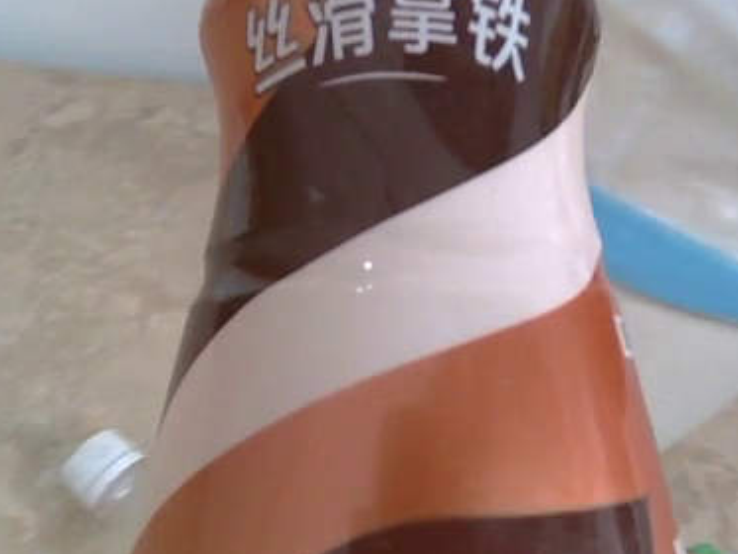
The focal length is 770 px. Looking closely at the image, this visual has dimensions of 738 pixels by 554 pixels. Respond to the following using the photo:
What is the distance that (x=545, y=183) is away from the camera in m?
0.063

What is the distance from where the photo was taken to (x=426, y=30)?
66mm

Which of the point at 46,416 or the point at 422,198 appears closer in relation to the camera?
the point at 422,198

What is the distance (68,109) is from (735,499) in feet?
1.886

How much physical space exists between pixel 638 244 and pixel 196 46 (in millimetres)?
480

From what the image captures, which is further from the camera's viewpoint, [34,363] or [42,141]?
[42,141]

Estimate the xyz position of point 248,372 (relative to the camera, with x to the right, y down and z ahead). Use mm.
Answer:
(-10, 8, 62)

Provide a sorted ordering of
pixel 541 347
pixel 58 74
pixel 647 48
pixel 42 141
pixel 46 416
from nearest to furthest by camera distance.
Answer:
pixel 541 347 < pixel 647 48 < pixel 46 416 < pixel 42 141 < pixel 58 74

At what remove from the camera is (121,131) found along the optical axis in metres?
0.564

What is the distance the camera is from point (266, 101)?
0.071 metres

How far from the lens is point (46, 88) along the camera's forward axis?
560 mm

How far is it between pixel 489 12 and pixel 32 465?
1.153ft

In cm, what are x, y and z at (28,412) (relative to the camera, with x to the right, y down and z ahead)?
(-16.4, 6.5, 37.3)

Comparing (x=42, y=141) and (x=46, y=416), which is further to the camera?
(x=42, y=141)

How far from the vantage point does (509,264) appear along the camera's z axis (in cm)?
6.0

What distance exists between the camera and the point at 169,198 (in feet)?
1.756

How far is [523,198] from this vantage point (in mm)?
63

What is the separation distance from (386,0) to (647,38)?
187mm

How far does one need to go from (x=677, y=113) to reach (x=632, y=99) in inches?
0.58

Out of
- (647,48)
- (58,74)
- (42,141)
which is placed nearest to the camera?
(647,48)

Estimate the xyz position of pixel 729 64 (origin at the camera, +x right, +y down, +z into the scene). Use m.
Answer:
(0.103, -0.061, 0.218)

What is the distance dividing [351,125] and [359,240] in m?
0.010

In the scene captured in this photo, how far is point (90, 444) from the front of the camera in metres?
0.328
